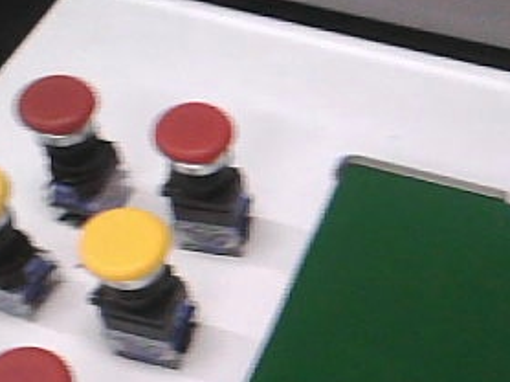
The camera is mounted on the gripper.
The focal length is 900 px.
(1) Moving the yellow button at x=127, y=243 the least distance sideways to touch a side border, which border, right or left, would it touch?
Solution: Left.
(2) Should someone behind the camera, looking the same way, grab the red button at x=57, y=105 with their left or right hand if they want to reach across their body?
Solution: Right.
